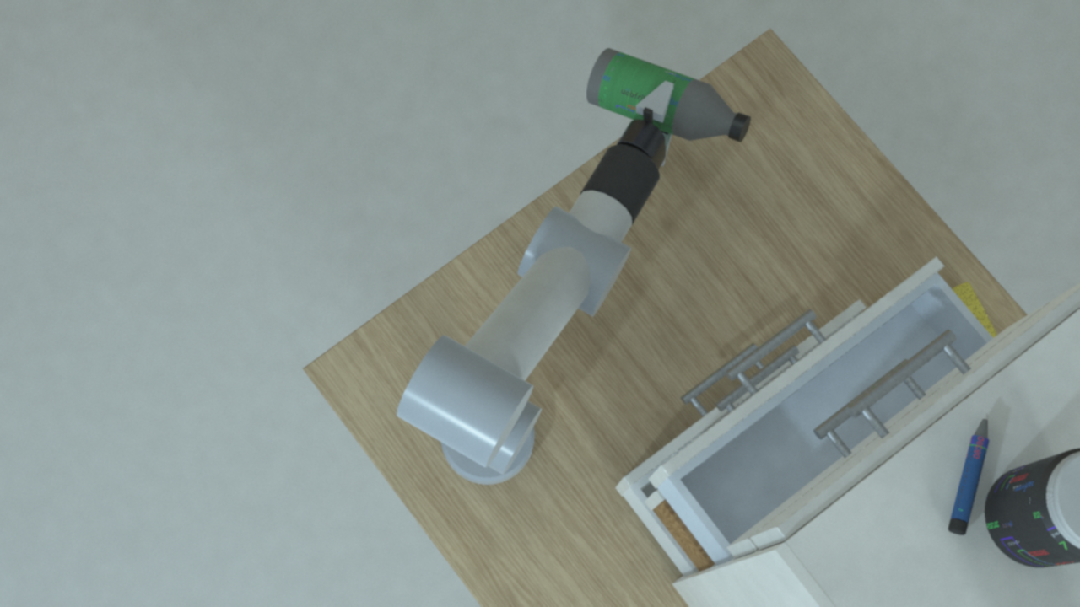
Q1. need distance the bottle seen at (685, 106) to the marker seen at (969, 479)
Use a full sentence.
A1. Going straight from the bottle seen at (685, 106) to the marker seen at (969, 479) covers 0.58 m.

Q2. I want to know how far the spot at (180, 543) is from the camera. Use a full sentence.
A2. The estimated depth of the spot at (180, 543) from the camera is 2.18 m.

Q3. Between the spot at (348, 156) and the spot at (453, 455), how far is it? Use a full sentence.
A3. The Euclidean distance from the spot at (453, 455) to the spot at (348, 156) measures 1.07 m.

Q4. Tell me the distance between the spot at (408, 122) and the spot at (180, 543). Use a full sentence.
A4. Measured point to point, the spot at (408, 122) and the spot at (180, 543) are 0.87 m apart.

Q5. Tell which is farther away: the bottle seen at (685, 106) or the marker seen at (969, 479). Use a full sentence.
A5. Between the bottle seen at (685, 106) and the marker seen at (969, 479), the greater distance from the camera belongs to the bottle.

